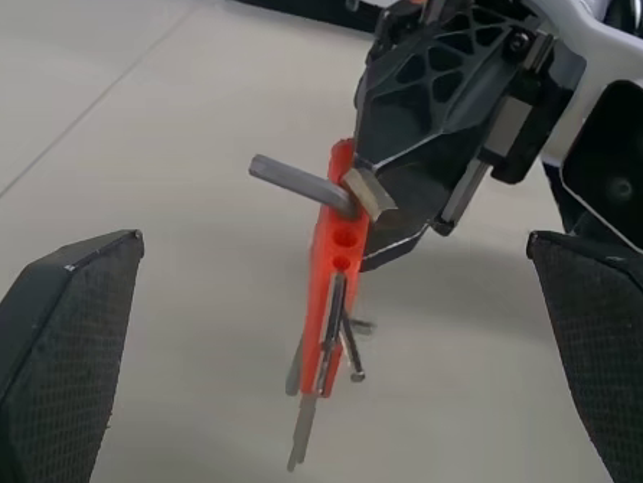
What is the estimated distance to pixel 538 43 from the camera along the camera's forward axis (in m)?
0.15

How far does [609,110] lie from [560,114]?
0.01 meters

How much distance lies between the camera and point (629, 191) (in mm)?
163

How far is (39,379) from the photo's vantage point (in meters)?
0.06

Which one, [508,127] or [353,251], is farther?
[508,127]

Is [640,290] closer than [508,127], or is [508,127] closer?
[640,290]

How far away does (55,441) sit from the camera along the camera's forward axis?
0.07 m

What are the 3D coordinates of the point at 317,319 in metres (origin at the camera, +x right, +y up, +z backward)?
(-0.001, -0.015, -0.111)

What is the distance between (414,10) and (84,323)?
0.425 feet

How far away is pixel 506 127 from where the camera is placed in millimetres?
163

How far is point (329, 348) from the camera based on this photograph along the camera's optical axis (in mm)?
113

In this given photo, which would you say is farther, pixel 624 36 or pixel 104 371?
pixel 624 36

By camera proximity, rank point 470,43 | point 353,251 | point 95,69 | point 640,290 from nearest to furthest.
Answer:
point 640,290, point 353,251, point 470,43, point 95,69

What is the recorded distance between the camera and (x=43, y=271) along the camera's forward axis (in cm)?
7.3

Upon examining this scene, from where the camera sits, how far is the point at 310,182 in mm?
105

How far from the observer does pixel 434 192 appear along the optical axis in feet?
0.46

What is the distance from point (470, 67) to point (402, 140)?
3.6cm

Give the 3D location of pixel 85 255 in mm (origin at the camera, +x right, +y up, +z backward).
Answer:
(-33, -2, -78)

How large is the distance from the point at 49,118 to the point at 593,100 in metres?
0.37

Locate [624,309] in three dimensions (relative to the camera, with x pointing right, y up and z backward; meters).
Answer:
(0.040, -0.009, -0.078)

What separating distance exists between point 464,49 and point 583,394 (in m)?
0.09

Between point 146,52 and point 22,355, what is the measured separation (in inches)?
20.51

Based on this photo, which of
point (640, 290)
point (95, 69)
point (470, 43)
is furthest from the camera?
point (95, 69)
